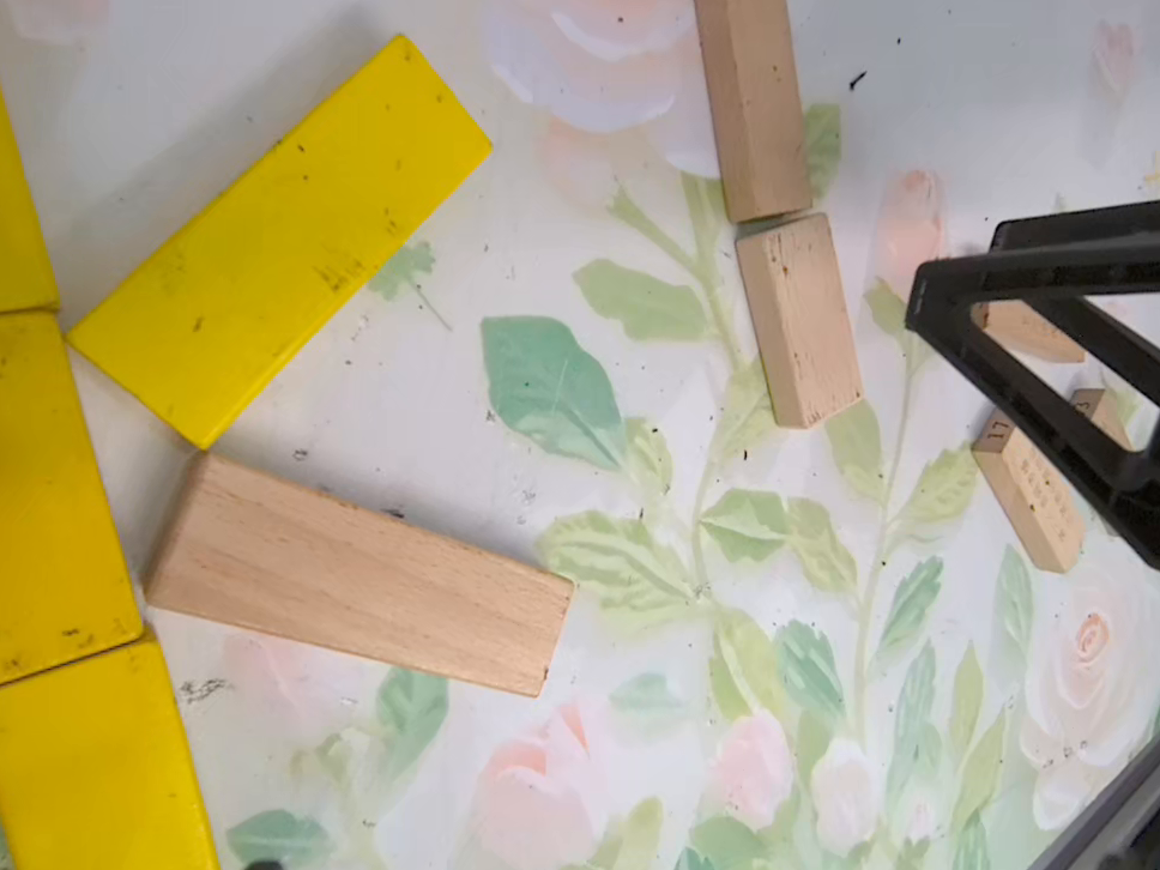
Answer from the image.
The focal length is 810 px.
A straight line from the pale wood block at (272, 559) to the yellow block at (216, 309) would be 5 cm long.
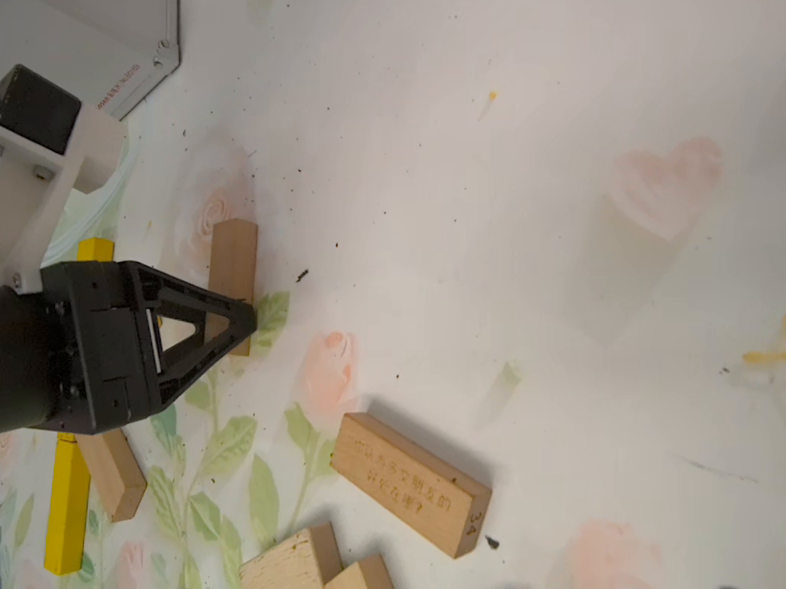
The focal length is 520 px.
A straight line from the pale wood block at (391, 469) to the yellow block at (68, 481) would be 33 cm long.
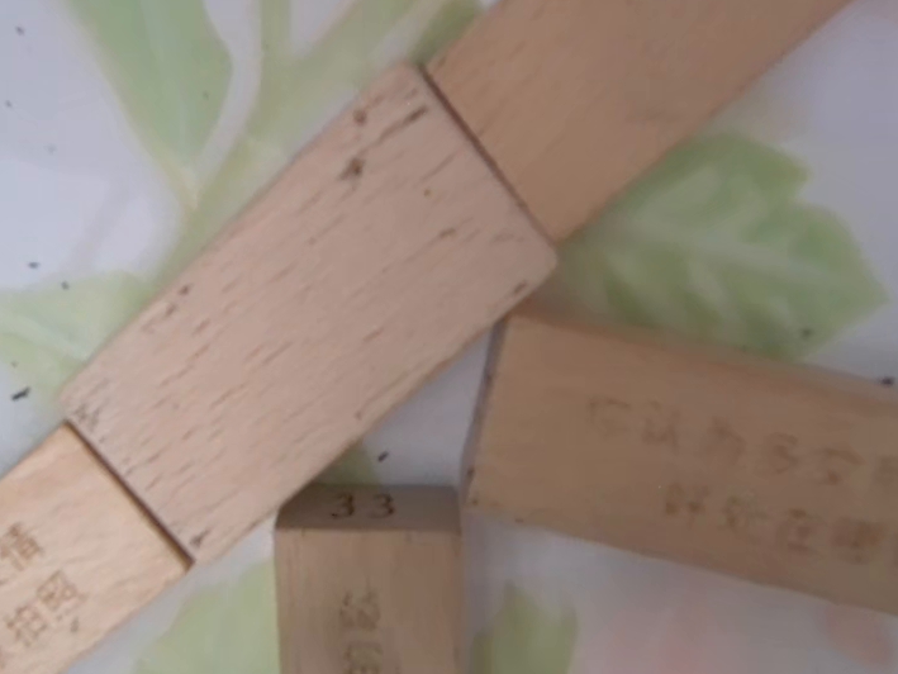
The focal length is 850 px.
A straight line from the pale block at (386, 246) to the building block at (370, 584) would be 4 cm long.
